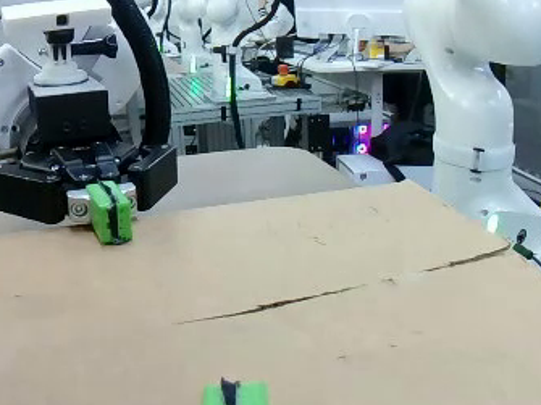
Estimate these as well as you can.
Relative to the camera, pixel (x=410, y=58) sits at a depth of 241.8 cm.
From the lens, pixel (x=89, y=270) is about 27.1 cm away.
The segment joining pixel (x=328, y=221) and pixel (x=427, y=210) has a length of 6.0 cm.
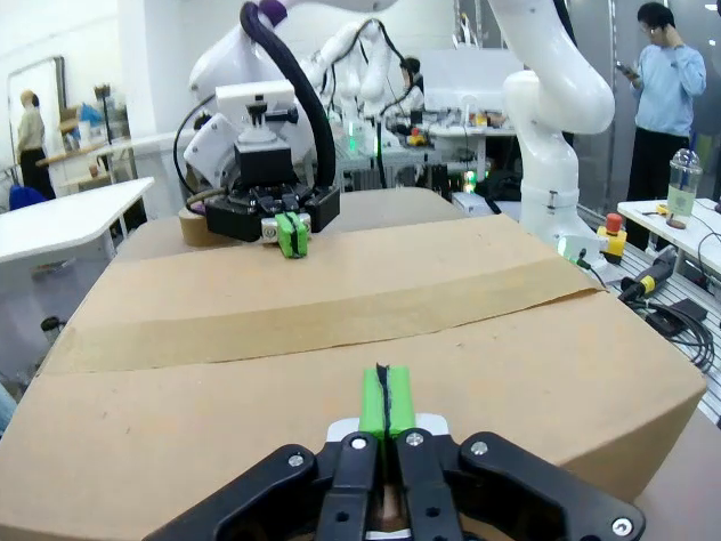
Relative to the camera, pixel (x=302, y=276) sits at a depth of 27.7 cm.
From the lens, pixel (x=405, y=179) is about 267.4 cm away.
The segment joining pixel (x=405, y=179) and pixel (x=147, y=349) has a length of 258.6 cm.
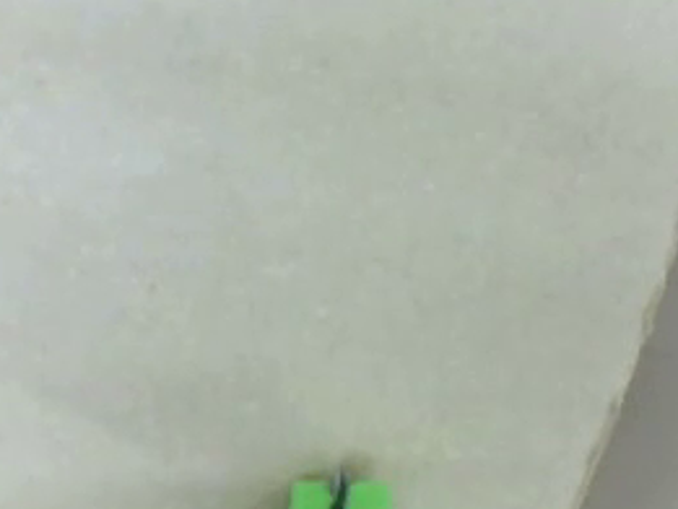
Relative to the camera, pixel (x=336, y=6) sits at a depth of 10.9 cm.
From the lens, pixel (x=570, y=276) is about 12.1 cm away.
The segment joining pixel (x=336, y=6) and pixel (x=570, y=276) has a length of 4.7 cm.
